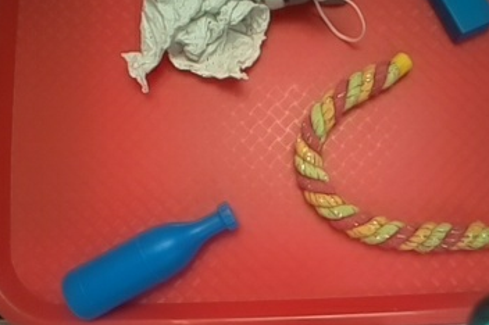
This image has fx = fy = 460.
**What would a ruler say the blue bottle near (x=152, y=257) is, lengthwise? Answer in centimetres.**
11 cm

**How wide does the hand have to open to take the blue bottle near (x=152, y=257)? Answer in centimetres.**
3 cm

